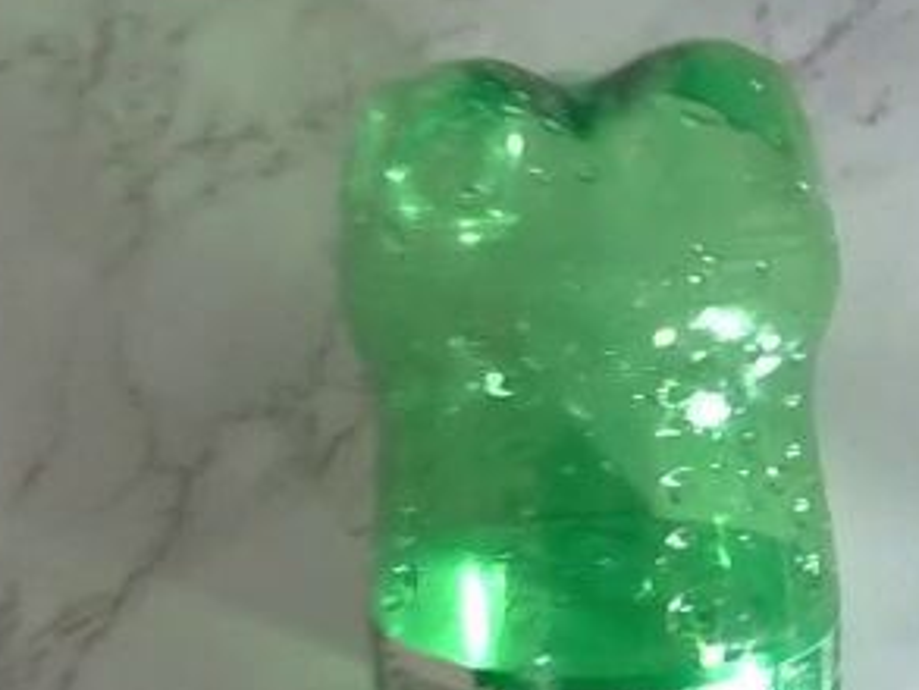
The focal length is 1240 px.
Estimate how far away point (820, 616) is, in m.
0.145
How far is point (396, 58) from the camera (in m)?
0.196
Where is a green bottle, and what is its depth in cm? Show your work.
Position in the image: (588, 265)
Edge pixels: (376, 579), (834, 576)
Apparent span = √((834 - 376)² + (579 - 576)²) = 458 px
Physical span ≈ 5.5 cm
Depth = focal length × physical span / apparent span = 1240 × 5.5 / 458 = 14.9 cm
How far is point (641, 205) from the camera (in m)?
0.136
